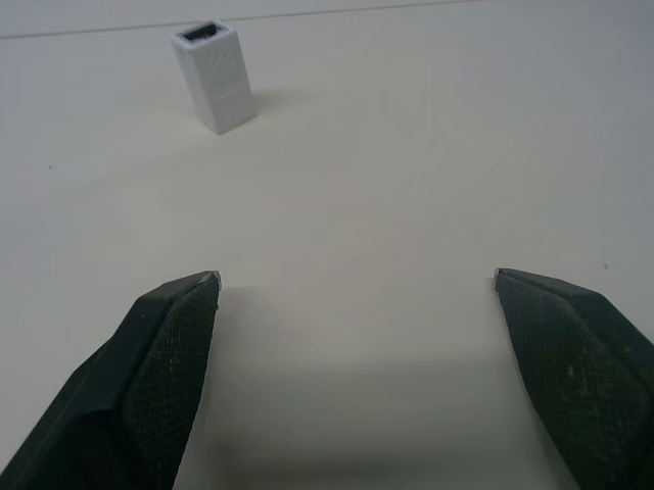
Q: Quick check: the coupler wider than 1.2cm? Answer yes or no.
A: yes
